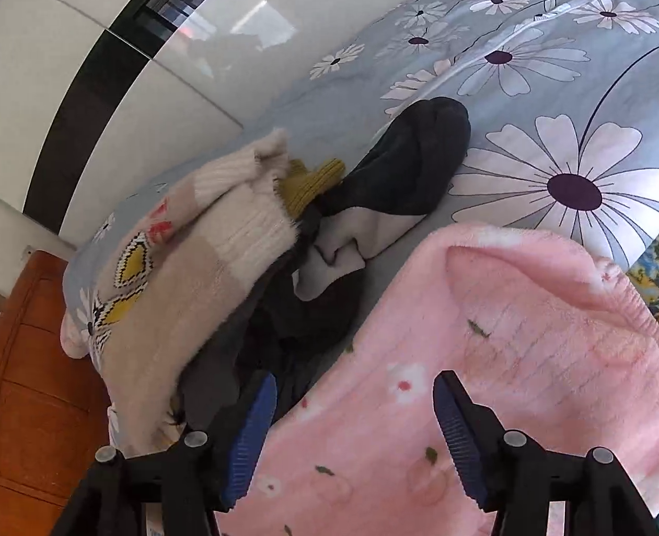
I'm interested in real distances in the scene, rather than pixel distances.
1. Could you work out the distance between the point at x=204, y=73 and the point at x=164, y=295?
~1.293 meters
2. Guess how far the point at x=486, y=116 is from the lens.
I'd say 0.308 meters.
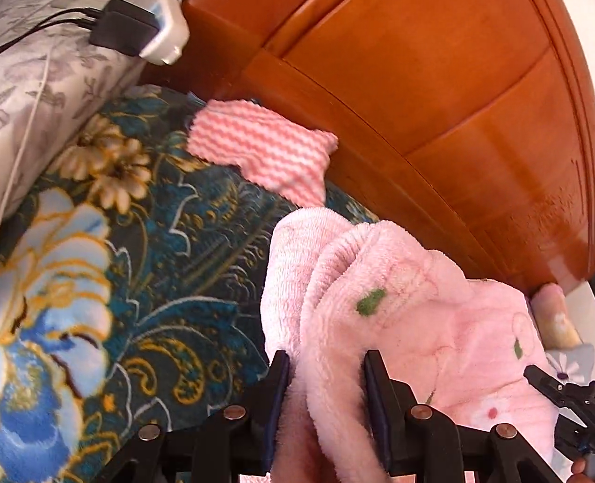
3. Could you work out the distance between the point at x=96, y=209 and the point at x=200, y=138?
~0.148 meters
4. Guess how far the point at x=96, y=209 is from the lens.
I'd say 0.193 meters.
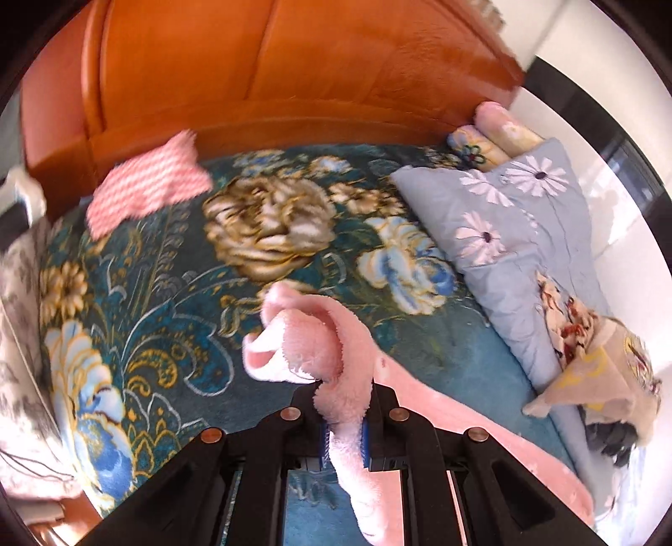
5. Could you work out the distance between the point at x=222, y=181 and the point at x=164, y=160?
~0.115 meters
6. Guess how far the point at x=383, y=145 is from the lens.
I'd say 0.639 meters.
